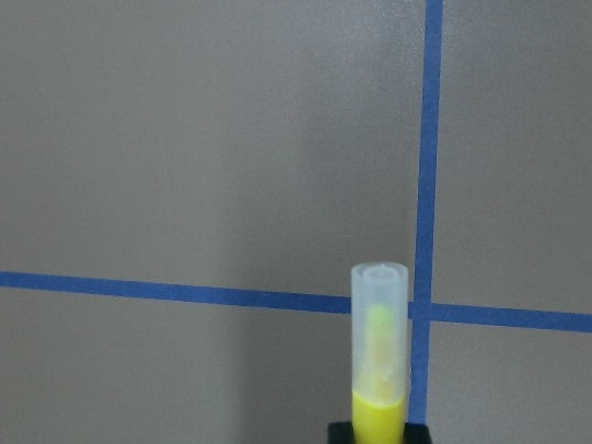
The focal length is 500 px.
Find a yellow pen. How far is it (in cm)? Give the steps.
Position in the image: (380, 282)
Edges: (352, 353), (406, 353)
Apparent size = 406 - 352 = 54 px
Real size: about 1.6 cm
Distance = focal length * real size / apparent size = 500 * 1.6 / 54 = 14.8 cm
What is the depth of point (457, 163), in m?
0.294
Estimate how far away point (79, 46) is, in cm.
33.6
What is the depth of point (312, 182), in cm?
30.6
